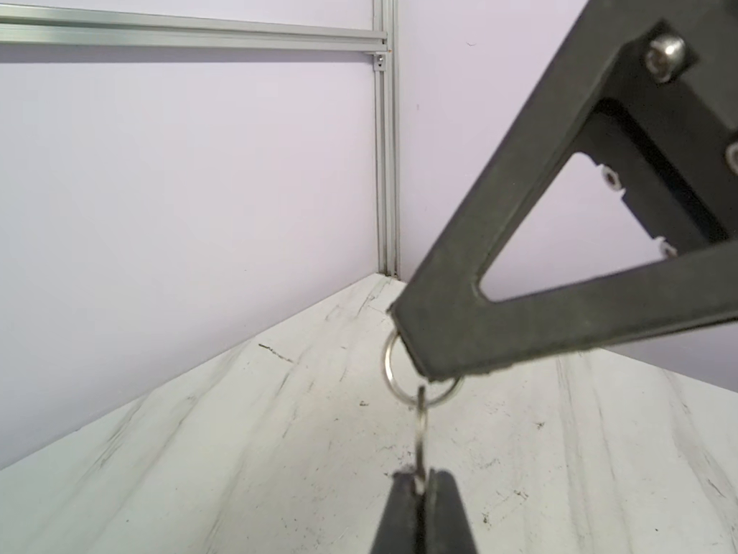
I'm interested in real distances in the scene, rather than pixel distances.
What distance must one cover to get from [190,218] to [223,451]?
0.876ft

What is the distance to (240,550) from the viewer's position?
0.43m

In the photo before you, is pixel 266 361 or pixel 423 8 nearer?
pixel 266 361

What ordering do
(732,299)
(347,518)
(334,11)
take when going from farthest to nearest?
(334,11) → (347,518) → (732,299)

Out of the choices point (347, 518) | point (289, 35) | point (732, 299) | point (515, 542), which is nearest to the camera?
point (732, 299)

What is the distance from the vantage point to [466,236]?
0.286 ft

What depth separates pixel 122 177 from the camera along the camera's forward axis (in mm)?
565

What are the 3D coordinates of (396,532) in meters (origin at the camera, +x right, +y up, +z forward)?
(0.005, -0.037, 0.081)

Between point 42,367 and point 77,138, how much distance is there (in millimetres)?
225

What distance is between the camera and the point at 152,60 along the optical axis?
1.820ft

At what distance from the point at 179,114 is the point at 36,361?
0.29m

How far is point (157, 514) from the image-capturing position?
0.47 m

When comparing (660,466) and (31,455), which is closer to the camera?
(660,466)

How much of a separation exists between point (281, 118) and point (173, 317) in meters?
0.29

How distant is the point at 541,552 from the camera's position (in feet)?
1.33

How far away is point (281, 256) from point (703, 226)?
2.302 feet

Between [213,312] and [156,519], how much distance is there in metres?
0.28

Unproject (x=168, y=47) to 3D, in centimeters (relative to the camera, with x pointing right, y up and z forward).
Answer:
(-22.5, 24.5, 56.1)

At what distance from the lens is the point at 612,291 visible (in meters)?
0.08

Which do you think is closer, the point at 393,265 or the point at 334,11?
the point at 334,11

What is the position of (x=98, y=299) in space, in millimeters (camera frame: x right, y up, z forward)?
(-294, -19, 581)

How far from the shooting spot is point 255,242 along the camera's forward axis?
28.30 inches

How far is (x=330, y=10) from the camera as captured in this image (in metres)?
0.70
